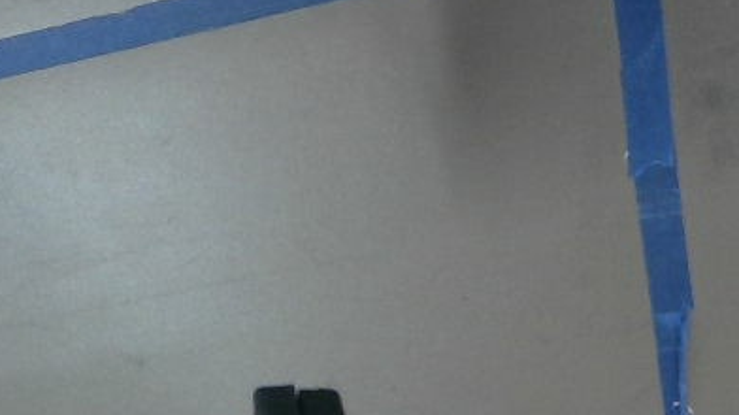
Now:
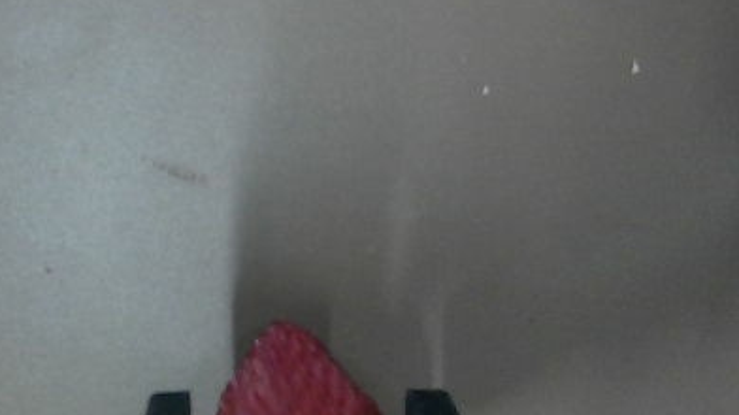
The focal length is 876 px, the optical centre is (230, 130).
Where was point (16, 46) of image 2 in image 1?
out of view
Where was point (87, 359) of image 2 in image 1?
out of view
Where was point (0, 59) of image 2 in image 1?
out of view
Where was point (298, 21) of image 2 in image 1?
out of view
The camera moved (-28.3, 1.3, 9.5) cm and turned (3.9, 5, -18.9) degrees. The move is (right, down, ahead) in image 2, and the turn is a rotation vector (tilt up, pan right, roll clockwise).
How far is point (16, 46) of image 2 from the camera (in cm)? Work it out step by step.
In image 1: out of view, so can't triangulate
Depth: about 16.7 cm
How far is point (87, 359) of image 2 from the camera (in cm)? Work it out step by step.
In image 1: out of view, so can't triangulate
Depth: about 17.8 cm
